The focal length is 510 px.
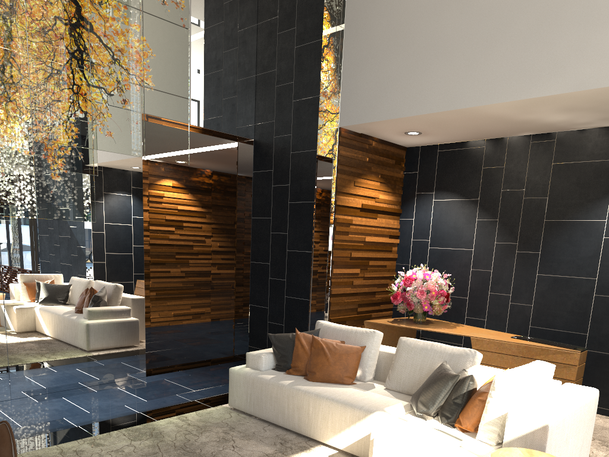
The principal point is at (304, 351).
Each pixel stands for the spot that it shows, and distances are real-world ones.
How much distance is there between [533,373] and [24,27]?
4.18m

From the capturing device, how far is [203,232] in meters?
9.49

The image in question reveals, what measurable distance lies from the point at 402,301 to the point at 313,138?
2.07 m

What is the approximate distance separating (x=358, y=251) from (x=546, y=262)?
2.04 meters

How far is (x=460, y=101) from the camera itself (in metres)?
4.53

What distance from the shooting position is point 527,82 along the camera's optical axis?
4.13 metres

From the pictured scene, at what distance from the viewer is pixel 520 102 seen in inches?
167

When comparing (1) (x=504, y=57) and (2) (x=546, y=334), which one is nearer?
(1) (x=504, y=57)

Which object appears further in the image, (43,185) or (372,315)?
(372,315)

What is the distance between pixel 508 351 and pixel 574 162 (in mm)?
2023

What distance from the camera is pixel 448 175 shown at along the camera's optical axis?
6.04 m

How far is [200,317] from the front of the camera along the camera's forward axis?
9.79 metres

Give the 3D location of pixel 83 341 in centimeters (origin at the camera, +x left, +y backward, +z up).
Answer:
(226, -524, 10)

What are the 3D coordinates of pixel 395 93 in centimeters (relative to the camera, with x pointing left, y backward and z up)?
(-88, -495, 249)

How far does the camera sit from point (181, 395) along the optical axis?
522 cm

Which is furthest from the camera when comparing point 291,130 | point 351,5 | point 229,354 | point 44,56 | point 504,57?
point 229,354

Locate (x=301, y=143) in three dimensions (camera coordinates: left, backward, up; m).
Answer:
(0.04, -5.85, 2.38)

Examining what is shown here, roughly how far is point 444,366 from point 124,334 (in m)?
3.48

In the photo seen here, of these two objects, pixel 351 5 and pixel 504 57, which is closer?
pixel 504 57

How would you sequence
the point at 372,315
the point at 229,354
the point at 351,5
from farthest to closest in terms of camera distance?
the point at 229,354, the point at 372,315, the point at 351,5

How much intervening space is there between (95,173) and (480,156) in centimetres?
412

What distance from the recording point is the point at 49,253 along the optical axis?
4.85m

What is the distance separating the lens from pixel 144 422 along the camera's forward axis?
173 inches
